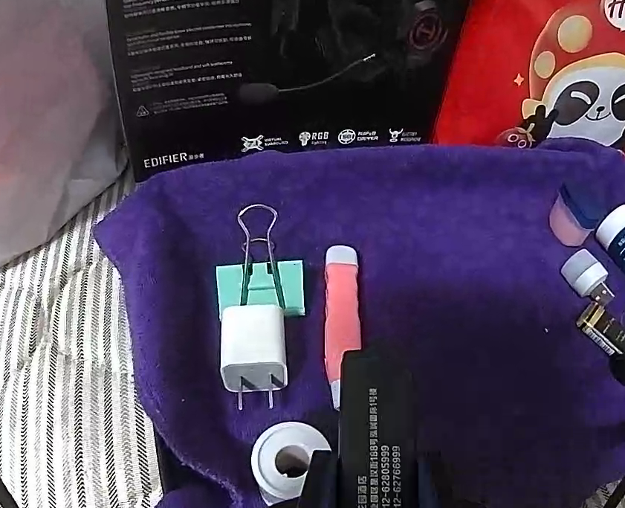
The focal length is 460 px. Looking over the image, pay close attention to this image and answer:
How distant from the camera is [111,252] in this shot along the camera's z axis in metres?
0.218

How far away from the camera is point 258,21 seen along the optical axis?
23.2 centimetres

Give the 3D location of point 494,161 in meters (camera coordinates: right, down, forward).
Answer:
(0.115, -0.064, 0.276)

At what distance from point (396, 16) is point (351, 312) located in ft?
0.578

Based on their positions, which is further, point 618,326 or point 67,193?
point 67,193

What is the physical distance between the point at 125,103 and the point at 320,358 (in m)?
0.186

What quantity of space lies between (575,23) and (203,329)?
0.290 m

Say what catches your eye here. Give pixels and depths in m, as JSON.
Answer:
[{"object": "pink plastic pen-shaped tube", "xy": [342, 316], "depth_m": 0.207}, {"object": "purple fleece towel", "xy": [457, 279], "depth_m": 0.240}]

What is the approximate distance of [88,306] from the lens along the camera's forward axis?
8.91 inches

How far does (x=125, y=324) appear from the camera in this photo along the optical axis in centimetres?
21.9

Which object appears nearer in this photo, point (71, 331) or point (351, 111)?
point (71, 331)

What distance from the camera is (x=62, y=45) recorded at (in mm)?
194

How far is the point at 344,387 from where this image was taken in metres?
0.122

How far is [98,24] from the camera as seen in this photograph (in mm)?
211

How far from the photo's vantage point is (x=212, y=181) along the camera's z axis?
0.242m

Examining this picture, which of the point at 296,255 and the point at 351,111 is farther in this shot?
the point at 351,111

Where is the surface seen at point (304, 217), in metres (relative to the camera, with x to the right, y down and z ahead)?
(-0.005, -0.021, 0.257)

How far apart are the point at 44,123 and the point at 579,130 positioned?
35.1 cm
